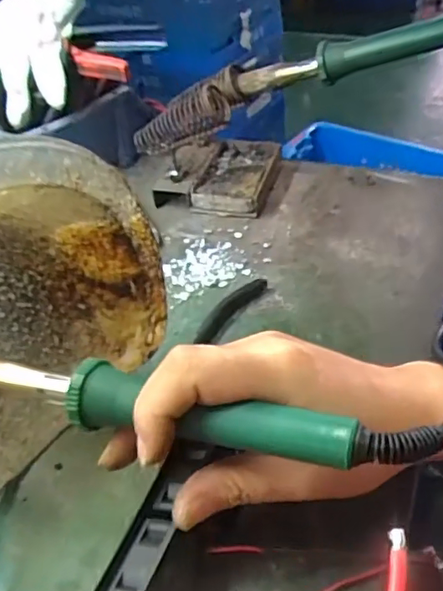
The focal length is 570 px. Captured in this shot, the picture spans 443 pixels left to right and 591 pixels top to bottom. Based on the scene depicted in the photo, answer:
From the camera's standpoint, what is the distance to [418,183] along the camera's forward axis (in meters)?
0.568

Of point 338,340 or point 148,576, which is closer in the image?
point 148,576

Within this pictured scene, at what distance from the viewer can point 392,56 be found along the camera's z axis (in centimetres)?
47.7

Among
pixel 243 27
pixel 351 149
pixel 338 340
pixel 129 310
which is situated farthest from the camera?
pixel 243 27

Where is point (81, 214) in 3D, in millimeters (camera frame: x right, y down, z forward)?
(-74, -42, 311)

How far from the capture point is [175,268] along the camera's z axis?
49.1 cm

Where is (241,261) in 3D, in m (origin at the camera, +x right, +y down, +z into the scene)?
(0.018, -0.029, 0.491)

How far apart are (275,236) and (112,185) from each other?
0.235 metres

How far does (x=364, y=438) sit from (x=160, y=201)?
0.403 metres

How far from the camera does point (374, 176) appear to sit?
1.867 feet

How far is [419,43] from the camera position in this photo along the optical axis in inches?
18.21

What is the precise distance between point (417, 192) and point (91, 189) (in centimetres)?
36.6

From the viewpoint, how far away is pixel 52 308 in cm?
37.3

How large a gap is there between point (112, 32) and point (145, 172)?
0.444ft

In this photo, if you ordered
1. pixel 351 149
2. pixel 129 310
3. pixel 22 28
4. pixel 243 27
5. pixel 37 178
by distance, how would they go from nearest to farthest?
pixel 37 178, pixel 129 310, pixel 22 28, pixel 351 149, pixel 243 27

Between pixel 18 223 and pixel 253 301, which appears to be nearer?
pixel 18 223

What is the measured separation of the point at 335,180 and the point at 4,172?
39.3 centimetres

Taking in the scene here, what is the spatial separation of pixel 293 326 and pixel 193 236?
5.86 inches

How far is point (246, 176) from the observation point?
56.2 cm

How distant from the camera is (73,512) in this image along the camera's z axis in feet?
1.037

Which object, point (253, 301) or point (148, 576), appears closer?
point (148, 576)

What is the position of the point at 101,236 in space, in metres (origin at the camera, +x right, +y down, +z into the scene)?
(-0.068, -0.032, 0.329)

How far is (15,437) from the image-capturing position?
0.354m
